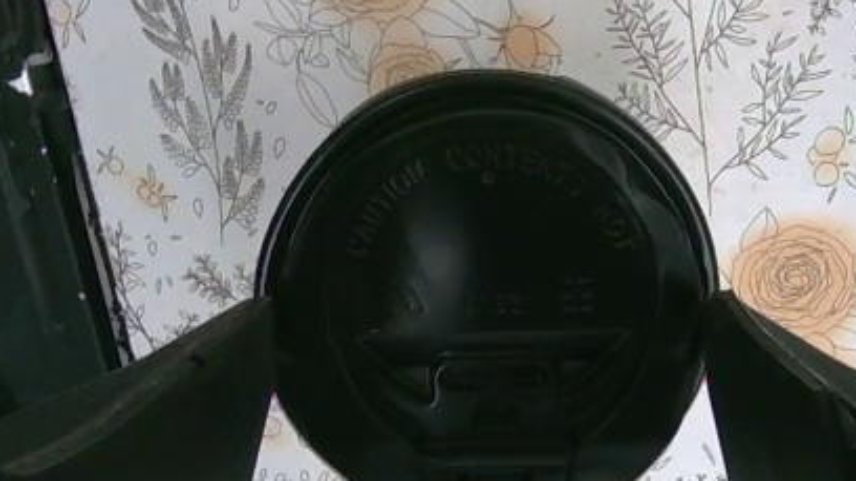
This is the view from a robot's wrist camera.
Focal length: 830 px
[INFO] black lid pixel: (487, 295)
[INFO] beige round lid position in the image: beige round lid not found
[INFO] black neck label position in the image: not in the image
